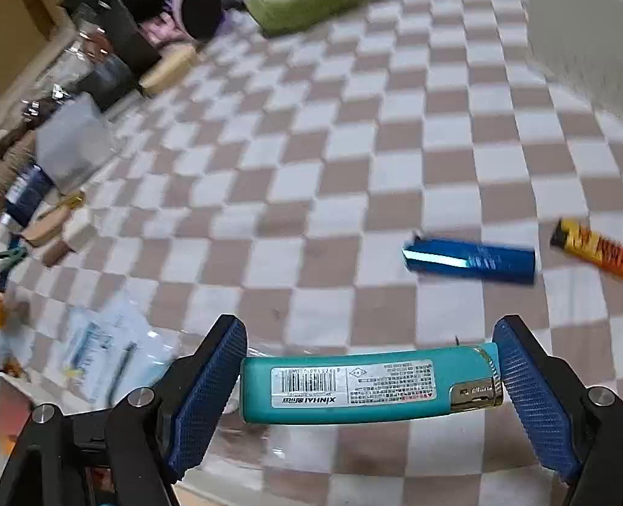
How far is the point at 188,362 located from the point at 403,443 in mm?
134

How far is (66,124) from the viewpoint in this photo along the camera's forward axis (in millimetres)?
372

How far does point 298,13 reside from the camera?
1.288 ft

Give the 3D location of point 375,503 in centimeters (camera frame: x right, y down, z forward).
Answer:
(2.7, 13.2, 16.4)

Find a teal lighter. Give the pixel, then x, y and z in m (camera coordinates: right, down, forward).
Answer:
(367,386), at (0.016, 0.040, 0.107)

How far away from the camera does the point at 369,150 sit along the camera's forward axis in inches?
11.24

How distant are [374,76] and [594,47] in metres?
0.207

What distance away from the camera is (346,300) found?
0.750 ft

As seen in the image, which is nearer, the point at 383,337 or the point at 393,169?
the point at 383,337

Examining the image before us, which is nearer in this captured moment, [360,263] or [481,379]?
[481,379]

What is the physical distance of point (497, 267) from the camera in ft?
0.655

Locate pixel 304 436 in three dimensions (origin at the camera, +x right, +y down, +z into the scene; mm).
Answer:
(-7, 103, 194)

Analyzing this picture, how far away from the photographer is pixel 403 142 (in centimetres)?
27.9

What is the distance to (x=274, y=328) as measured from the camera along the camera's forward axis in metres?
0.234

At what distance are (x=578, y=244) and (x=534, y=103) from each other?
15.0 centimetres

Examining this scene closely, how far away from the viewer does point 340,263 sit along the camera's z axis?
0.243 m

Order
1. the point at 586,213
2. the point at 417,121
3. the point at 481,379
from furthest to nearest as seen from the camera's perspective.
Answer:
the point at 417,121, the point at 586,213, the point at 481,379

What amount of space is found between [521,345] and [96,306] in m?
0.323
